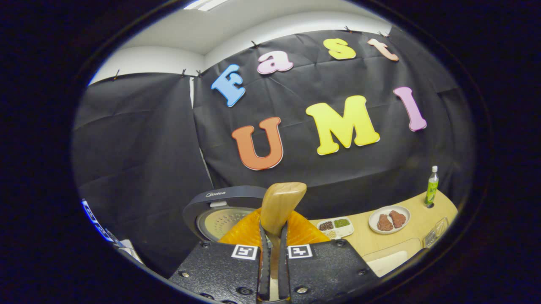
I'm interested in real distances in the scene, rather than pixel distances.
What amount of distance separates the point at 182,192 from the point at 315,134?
2.887 feet

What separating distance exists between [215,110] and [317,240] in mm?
979

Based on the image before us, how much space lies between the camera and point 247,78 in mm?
774

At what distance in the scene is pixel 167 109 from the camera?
627mm

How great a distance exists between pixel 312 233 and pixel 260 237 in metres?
0.039

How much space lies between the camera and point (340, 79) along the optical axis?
0.598 m

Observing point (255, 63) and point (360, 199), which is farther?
point (255, 63)

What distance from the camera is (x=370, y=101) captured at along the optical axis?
0.546 metres

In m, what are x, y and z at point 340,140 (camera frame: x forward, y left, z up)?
(0.638, -0.360, 0.085)

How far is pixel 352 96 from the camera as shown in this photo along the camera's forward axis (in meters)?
0.586

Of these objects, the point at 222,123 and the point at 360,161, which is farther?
the point at 222,123

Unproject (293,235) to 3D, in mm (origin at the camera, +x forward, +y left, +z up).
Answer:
(84, -16, -69)

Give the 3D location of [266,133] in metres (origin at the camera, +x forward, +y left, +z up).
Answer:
(0.750, 0.027, 0.140)

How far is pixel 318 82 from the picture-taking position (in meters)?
0.645

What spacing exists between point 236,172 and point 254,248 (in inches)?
30.65

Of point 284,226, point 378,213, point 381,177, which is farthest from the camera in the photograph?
point 381,177

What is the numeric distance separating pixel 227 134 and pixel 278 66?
0.612 meters

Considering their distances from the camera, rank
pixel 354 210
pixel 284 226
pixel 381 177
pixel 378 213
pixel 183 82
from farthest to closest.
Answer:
pixel 183 82 → pixel 354 210 → pixel 381 177 → pixel 378 213 → pixel 284 226

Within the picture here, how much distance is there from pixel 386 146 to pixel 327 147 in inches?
13.71

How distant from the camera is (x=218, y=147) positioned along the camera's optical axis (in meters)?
0.837

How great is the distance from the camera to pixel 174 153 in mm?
655

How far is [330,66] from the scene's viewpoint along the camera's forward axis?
60.5cm

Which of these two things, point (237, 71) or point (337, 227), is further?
point (237, 71)
